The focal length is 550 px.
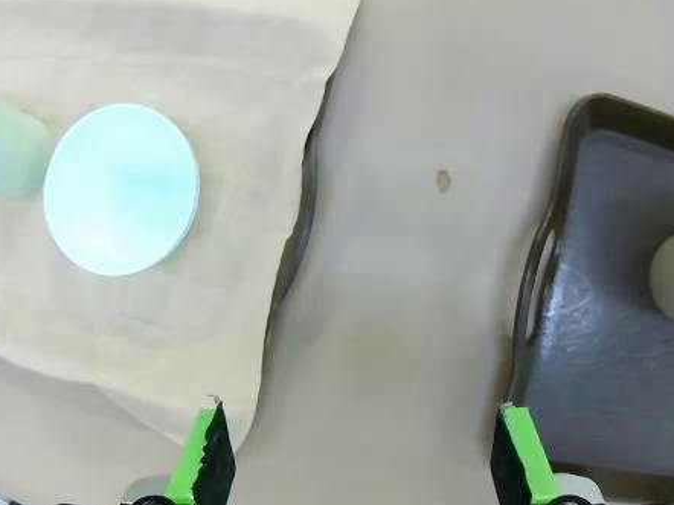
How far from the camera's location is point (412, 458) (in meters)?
0.39

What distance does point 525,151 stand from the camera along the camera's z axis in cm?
38.1

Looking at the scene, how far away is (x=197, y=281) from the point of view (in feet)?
1.28

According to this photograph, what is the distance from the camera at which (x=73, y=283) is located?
1.317 feet

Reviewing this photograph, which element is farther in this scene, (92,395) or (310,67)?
(92,395)

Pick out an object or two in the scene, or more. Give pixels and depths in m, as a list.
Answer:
- brown tray (653, 383): 0.370 m
- mat (165, 63): 0.394 m

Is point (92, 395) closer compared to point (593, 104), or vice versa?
point (593, 104)

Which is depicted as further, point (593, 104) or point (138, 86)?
point (138, 86)

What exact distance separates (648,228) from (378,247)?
0.673ft

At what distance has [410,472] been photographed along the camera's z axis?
1.282 feet

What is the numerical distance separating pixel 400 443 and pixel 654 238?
24.6cm

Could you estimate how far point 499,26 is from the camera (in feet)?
1.25

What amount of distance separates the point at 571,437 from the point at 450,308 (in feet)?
0.45

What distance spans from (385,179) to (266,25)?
14.1 cm

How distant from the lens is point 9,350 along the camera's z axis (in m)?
0.39

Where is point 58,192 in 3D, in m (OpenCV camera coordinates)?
(-0.192, -0.042, 0.350)

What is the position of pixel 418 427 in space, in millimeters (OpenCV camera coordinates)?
(60, 128, 390)

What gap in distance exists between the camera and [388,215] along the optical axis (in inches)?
15.35
